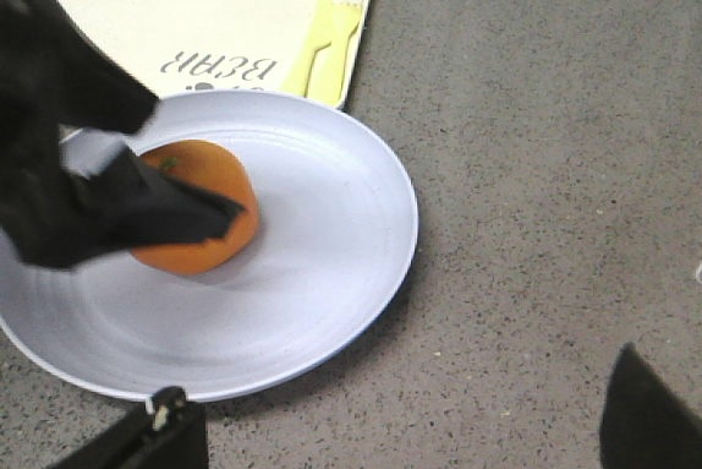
Query: Where does the plate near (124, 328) sit, left or right, with respect to the gripper?
Result: left
Query: What movement along the gripper's own three axes takes its tips to the orange? I need it in centimetres.
Result: 9.8 to the left, then 0.8 up, then 20.7 forward
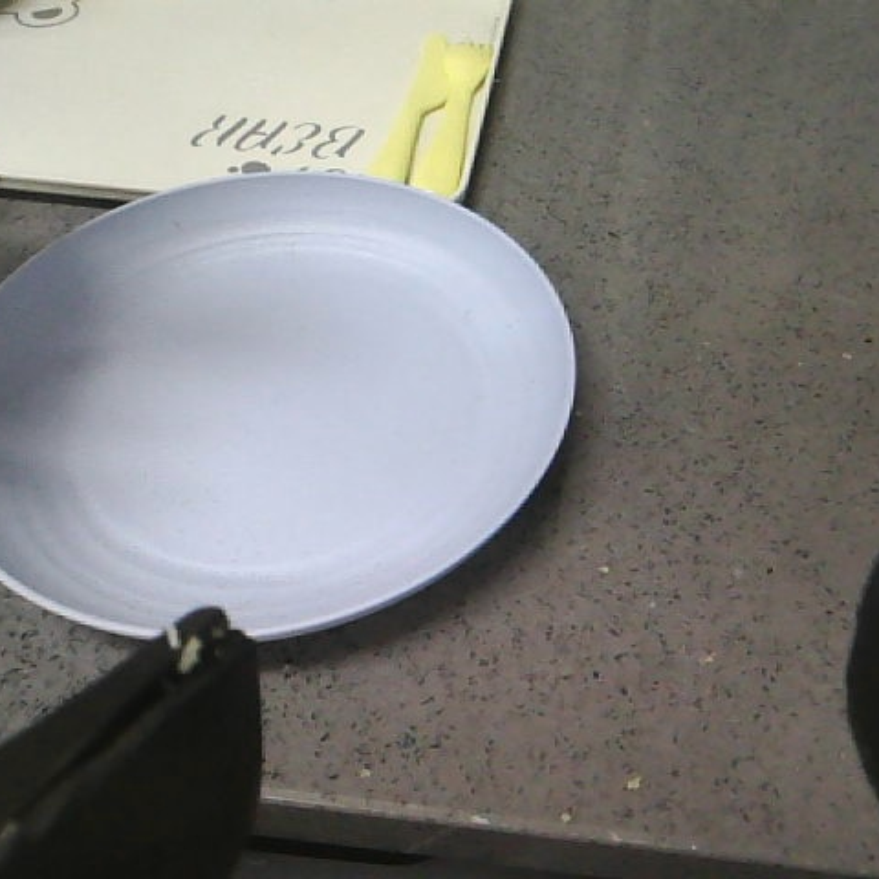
Query: Where does the plate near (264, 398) sit, left or right, with respect to the gripper?
Result: left
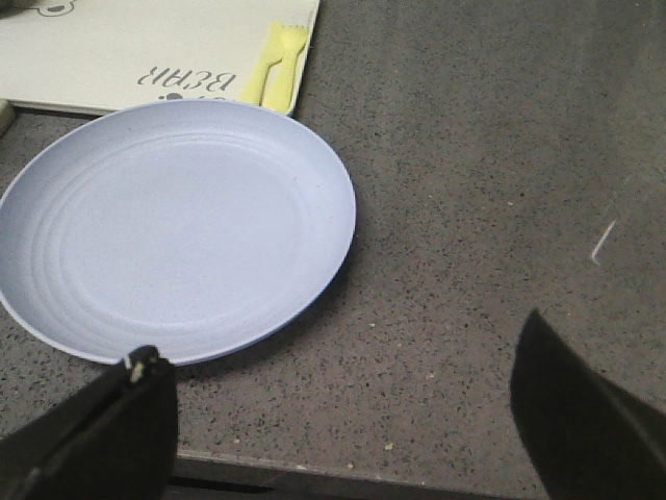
Query: Where does the plate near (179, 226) sit, left or right, with respect to the gripper?
Result: left
